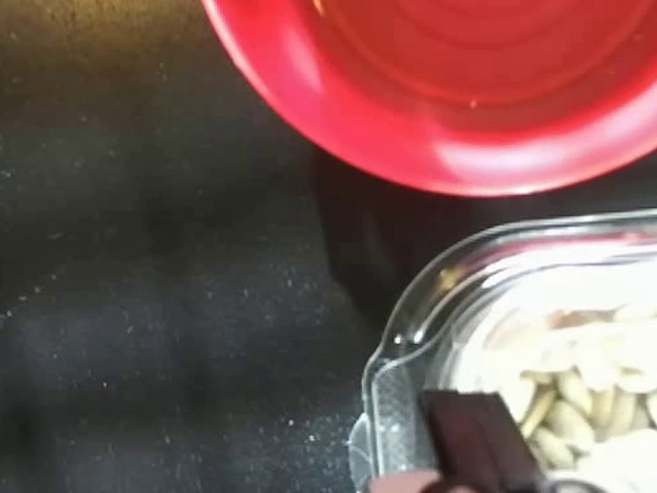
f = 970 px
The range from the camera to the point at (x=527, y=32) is 9.0 inches.
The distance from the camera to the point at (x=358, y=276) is 9.7 inches.
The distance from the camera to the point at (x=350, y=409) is 9.9 inches.
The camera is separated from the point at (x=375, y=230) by 9.6 inches.
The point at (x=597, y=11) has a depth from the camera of 8.9 inches.
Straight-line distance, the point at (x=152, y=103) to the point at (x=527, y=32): 3.7 inches.
